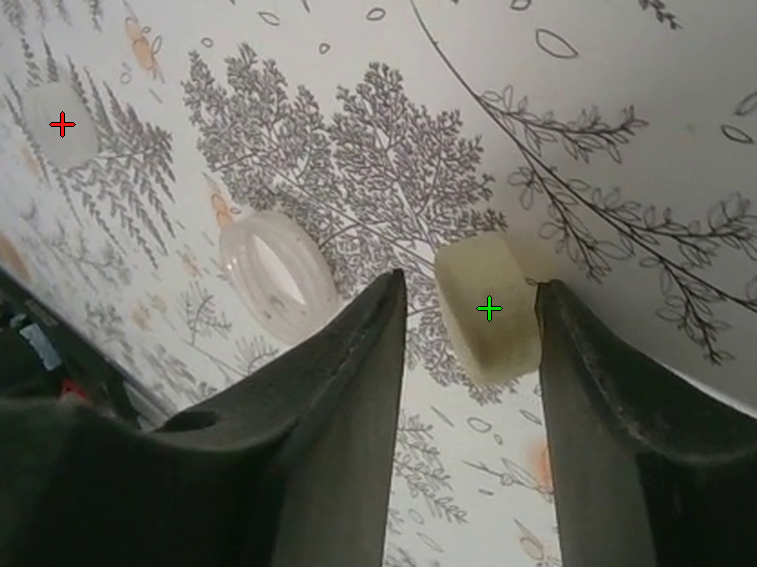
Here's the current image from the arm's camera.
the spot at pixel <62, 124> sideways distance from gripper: 17.4 centimetres left
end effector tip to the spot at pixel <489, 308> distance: 0.6 centimetres
